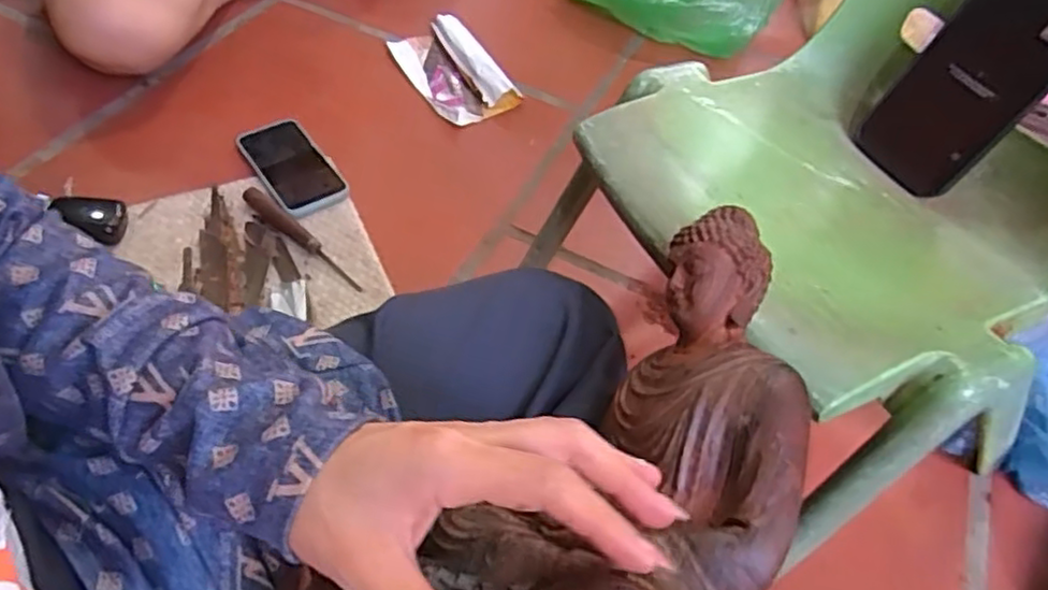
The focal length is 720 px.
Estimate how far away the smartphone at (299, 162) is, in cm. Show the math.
Opposite edges: (261, 127), (322, 208)
True size across the view ≈ 11.9 cm
Size in the image = √((322 − 261)² + (208 − 127)²) = 101 px
Distance from the camera = focal length × true size ÷ size in the image = 720 × 11.9 ÷ 101 = 84.8 cm
